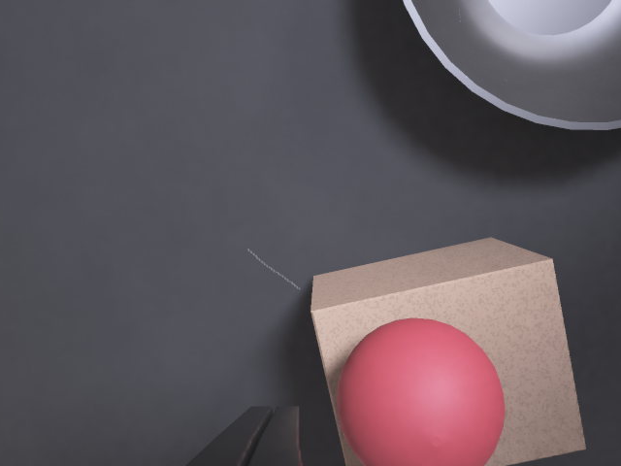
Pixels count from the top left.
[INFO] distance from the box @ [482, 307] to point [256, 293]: 117 mm.
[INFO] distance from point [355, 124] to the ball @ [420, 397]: 149 mm.
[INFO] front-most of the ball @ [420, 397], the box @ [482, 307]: The ball.
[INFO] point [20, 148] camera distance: 259 mm.
